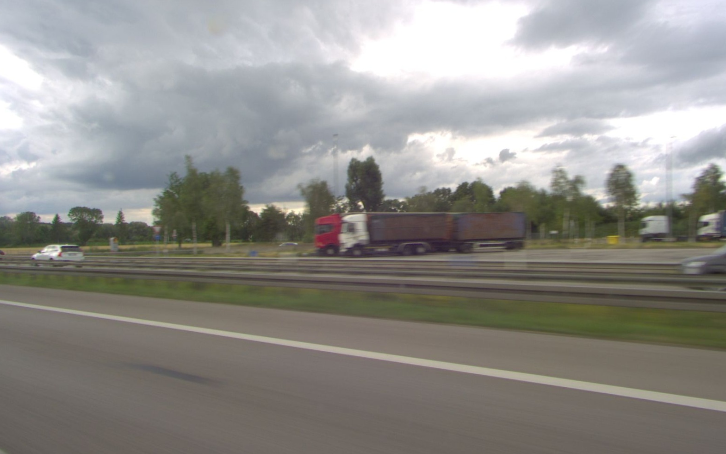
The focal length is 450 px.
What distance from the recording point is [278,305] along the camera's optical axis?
1139 cm

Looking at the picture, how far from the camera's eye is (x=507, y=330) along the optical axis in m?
7.96

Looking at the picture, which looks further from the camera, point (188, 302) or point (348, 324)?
point (188, 302)

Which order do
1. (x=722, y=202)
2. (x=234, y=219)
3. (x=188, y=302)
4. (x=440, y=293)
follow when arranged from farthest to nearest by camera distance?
(x=722, y=202), (x=234, y=219), (x=188, y=302), (x=440, y=293)

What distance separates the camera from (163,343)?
23.6ft

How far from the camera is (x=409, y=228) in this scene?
137 feet

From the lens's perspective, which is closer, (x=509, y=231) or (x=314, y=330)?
(x=314, y=330)

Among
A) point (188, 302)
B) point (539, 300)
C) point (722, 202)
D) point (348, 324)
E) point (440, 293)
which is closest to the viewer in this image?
point (539, 300)

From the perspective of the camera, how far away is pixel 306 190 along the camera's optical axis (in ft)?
175

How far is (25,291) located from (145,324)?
10077 millimetres

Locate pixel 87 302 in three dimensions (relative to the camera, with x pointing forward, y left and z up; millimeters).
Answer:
(12776, 7511, -1980)

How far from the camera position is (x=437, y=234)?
1663 inches

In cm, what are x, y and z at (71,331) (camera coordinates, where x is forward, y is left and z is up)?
(833, 518, -180)

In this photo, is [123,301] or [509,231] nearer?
[123,301]

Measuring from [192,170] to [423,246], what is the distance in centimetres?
2940

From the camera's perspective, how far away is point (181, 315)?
10065 mm

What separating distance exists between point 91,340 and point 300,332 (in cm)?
326

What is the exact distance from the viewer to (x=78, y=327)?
8.80m

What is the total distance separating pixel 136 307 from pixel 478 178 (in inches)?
2293

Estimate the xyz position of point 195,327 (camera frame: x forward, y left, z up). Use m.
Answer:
(8.61, 3.11, -1.81)

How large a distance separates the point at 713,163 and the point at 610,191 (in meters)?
31.3

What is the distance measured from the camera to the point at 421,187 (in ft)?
208

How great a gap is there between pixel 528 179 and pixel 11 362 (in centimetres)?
5602
